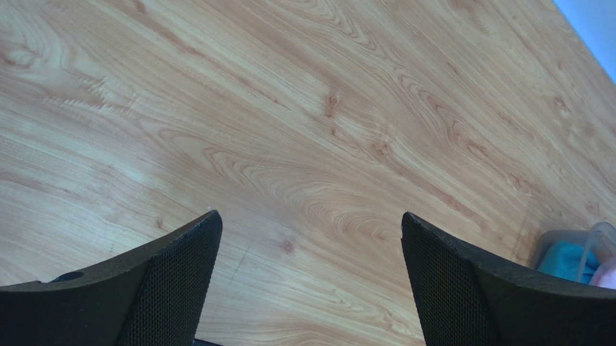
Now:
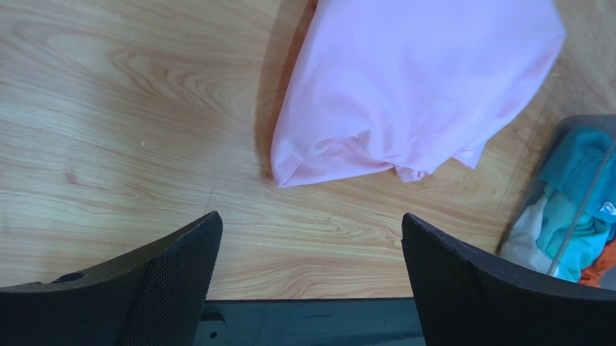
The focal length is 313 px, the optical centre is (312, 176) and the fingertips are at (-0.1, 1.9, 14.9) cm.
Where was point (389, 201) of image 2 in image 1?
[386, 283]
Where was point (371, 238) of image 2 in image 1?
[370, 317]
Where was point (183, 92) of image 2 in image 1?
[241, 177]
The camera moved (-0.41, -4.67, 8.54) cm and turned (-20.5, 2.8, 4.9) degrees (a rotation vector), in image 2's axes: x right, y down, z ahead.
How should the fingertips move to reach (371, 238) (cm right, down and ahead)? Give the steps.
Match in image 1: (370, 317)
Lens distortion: small
With the camera's turn undone = (370, 317) rotated by (20.5, -2.8, -4.9) degrees = (356, 192)
Parallax in y = 192 - 238 = -46 px
Pixels from centre = 192 - 176 = 16 px
Depth = (focal length * move down - pixels from centre * move ahead) / parallax = (313 * (-4.67) - 16 * 8.54) / (-46) = (-1461.71 - 136.64) / (-46) = -1598.35 / (-46) = 34.7 cm
Right of the camera = (x - centre x) * depth / focal length = (371 - 312) * 34.7 / 313 = 6.5 cm
Down from the camera = (y - centre y) * depth / focal length = (238 - 176) * 34.7 / 313 = 6.9 cm
From the fingertips = (right, down, depth) - fingertips = (6.5, 6.9, 34.7) - (-0.1, 1.9, 14.9) = (6.6, 5.0, 19.8) cm
Would closing now pinch that exact spot? no
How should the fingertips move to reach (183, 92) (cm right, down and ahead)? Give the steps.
Match in image 1: (241, 177)
Lens distortion: small
With the camera's turn undone = (241, 177) rotated by (20.5, -2.8, -4.9) degrees = (215, 67)
Parallax in x = 215 - 183 = 32 px
Pixels from centre = 215 - 312 = -97 px
Depth = (focal length * move right - pixels from centre * move ahead) / parallax = (313 * (-0.41) - (-97) * 8.54) / 32 = (-128.33 - (-828.38)) / 32 = 700.05 / 32 = 21.9 cm
Right of the camera = (x - centre x) * depth / focal length = (183 - 312) * 21.9 / 313 = -9.0 cm
Down from the camera = (y - centre y) * depth / focal length = (92 - 176) * 21.9 / 313 = -5.9 cm
From the fingertips = (right, down, depth) - fingertips = (-9.0, -5.9, 21.9) - (-0.1, 1.9, 14.9) = (-8.9, -7.8, 7.0) cm
Would closing now pinch that exact spot? no
